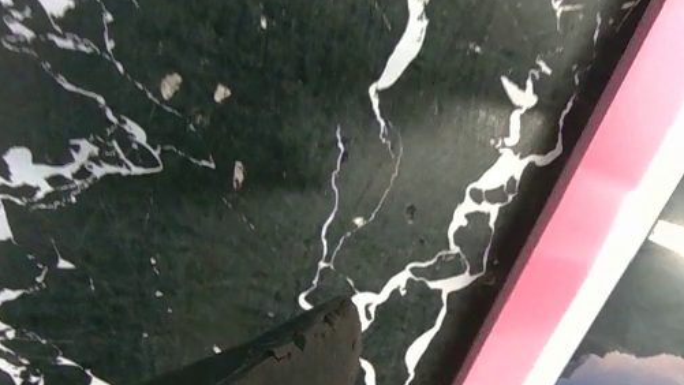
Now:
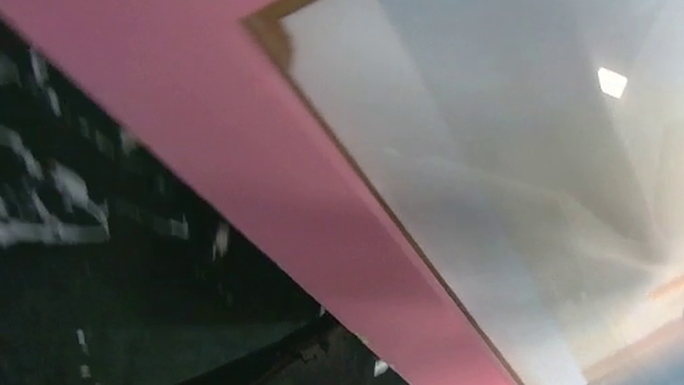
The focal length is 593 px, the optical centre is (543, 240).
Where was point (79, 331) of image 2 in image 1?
[153, 257]
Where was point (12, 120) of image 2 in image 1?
[98, 86]
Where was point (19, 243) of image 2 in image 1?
[108, 181]
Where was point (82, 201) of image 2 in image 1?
[144, 145]
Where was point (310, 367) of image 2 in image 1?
on the gripper
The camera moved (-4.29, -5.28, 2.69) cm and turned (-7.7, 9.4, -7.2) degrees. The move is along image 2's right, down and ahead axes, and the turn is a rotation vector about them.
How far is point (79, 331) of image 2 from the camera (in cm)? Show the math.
In image 1: (153, 257)
Lens distortion: too large to triangulate
Depth by eye ≈ 12.5 cm
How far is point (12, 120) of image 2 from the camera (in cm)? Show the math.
In image 1: (98, 86)
Lens distortion: too large to triangulate
Depth by eye ≈ 9.2 cm
